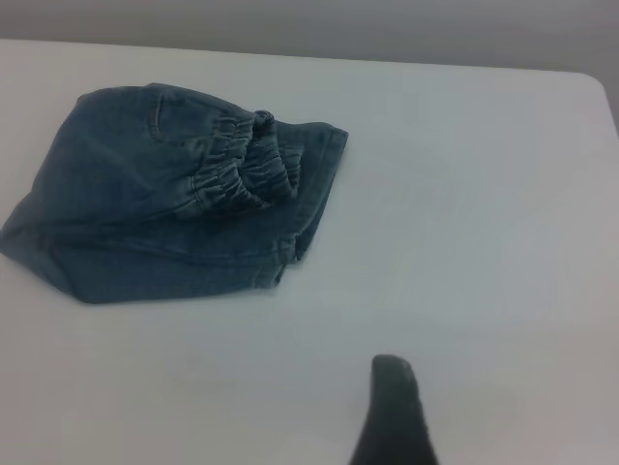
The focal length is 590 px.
Could you estimate how far the point at <330, 317> is from the camera? Answer: roughly 51.1 cm
dist the point at <345, 34> to the pants near <145, 223>? Not visible? Then just say "missing". Answer: roughly 42.1 cm
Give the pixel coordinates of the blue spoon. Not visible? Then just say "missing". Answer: missing
